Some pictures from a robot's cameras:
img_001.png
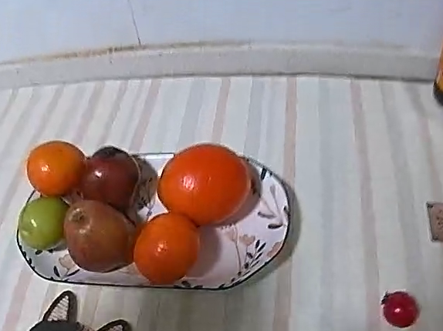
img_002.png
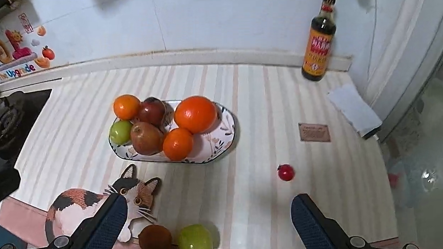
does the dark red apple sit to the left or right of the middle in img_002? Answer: left
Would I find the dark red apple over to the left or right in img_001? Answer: left
